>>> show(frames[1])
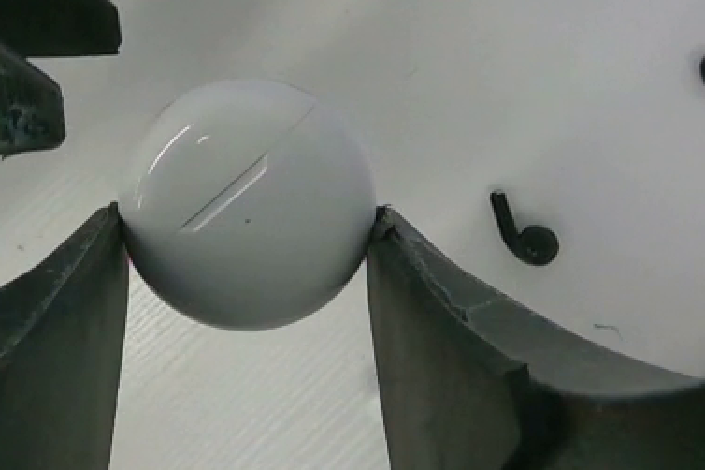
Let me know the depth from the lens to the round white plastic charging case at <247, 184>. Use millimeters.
130 mm.
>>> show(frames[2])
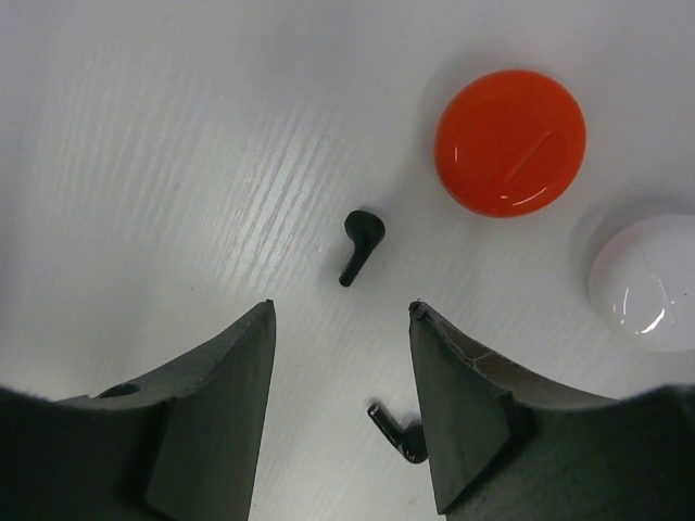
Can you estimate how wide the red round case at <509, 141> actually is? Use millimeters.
48 mm.
